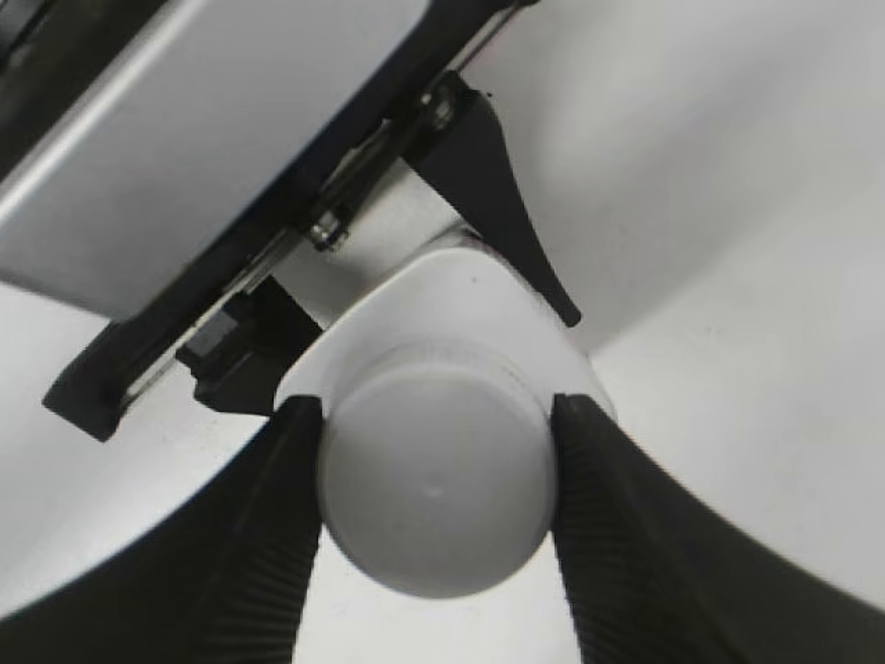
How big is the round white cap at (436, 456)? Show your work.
Actual span ≈ 3.9 cm
Edge pixels: (436, 340), (436, 596)
Apparent span = 596 - 340 = 256 px
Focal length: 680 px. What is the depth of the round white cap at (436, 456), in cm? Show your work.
Depth = focal length · actual span / apparent span = 680 · 3.9 / 256 = 10.4 cm
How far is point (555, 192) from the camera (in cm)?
21.1
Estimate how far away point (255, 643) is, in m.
0.080
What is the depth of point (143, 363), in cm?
17.3
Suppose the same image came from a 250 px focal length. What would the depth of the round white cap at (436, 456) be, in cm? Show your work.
Depth = focal length · actual span / apparent span = 250 · 3.9 / 256 = 3.8 cm
